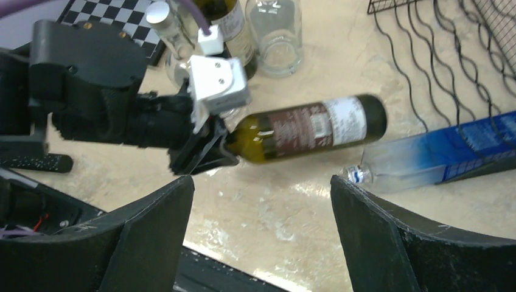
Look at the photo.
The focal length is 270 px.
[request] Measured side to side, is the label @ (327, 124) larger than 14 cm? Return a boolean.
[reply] False
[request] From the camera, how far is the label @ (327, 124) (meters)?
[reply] 0.344 m
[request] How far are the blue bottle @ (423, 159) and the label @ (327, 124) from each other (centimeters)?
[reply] 15.9 cm
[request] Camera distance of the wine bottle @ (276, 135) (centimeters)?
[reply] 33.9 cm
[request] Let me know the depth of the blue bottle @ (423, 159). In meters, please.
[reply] 0.378 m
